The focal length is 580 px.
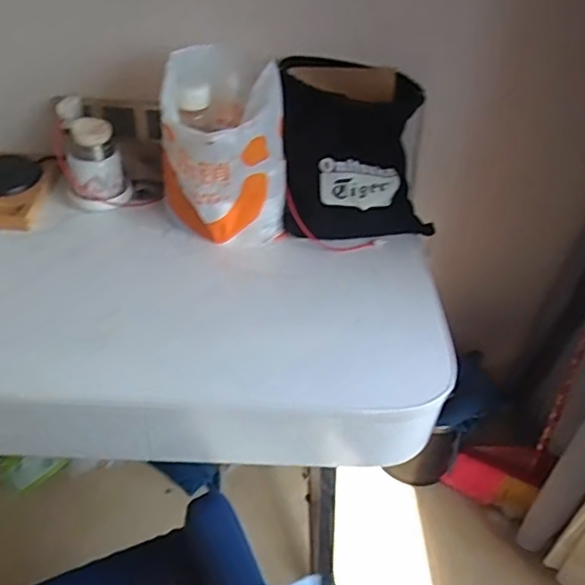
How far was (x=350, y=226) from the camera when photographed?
3.538ft

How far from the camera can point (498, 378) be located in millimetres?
1446

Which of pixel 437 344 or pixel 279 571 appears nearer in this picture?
pixel 437 344

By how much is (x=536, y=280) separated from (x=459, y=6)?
2.153ft

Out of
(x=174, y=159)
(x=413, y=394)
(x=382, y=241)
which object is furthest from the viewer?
(x=382, y=241)

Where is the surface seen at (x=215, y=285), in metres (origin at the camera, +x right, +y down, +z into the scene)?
(-0.123, -0.011, 0.924)

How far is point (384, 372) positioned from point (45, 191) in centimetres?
74.6

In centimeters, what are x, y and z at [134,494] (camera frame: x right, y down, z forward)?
(-41.0, 52.4, 149.9)

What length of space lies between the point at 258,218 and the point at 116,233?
0.253 meters

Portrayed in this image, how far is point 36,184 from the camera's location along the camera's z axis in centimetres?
116.6

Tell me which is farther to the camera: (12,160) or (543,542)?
(543,542)

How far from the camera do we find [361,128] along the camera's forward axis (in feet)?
3.395

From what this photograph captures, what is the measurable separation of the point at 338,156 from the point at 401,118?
0.140 meters

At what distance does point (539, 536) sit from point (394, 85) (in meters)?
1.069

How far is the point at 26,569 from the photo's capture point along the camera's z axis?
1.410 m

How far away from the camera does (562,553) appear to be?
130.2cm

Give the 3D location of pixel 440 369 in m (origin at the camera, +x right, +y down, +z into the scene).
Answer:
(0.230, 0.119, 0.894)

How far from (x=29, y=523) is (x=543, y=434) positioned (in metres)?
1.290

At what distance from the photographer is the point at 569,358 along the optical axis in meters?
1.343

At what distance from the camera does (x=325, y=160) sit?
1.053m

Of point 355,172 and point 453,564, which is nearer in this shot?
point 355,172

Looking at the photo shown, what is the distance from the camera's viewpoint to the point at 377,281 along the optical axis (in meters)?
1.035

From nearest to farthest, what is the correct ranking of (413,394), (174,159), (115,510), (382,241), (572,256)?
(413,394), (174,159), (382,241), (572,256), (115,510)
